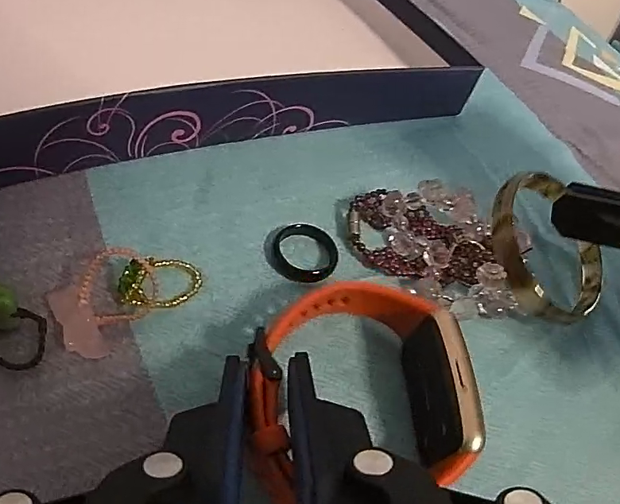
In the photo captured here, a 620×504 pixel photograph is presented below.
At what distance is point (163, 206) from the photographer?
0.16 meters

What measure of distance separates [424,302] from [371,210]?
2.04 inches

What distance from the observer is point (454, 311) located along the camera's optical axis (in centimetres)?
16.5

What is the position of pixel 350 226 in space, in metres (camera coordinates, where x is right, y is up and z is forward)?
(0.014, 0.009, 0.174)

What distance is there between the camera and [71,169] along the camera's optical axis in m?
0.16

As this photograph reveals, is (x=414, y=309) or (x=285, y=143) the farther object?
(x=285, y=143)

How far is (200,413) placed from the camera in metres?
0.10

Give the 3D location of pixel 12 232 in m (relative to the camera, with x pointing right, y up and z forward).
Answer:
(-0.096, 0.006, 0.137)

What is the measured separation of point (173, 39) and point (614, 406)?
25.6 centimetres

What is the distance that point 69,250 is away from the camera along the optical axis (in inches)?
5.50

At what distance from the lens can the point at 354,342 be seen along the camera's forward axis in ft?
0.49

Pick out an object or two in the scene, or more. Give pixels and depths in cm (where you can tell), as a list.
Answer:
- smartwatch (426, 378): 13.3 cm
- bead bracelets (417, 234)
- shallow navy box (178, 124): 16.4 cm
- dark green ring (305, 255)

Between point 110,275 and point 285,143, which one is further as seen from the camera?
point 285,143

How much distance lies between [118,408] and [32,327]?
35 millimetres

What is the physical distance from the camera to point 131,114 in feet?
0.49

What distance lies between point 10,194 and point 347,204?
0.12 metres

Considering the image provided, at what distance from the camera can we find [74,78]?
0.18 m

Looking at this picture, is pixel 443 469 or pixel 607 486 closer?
pixel 443 469
